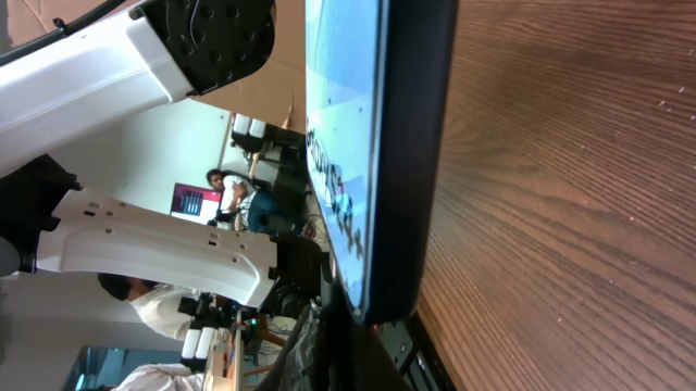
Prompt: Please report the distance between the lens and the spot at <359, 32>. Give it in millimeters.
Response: 43 mm

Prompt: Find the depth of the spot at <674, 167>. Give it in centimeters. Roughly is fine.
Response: 20 cm

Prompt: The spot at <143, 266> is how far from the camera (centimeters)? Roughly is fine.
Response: 32 cm

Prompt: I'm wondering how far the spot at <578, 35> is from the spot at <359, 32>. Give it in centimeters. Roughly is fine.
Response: 32 cm

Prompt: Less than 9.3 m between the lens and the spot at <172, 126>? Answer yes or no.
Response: Yes

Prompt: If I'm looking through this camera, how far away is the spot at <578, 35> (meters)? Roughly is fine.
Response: 0.28 m

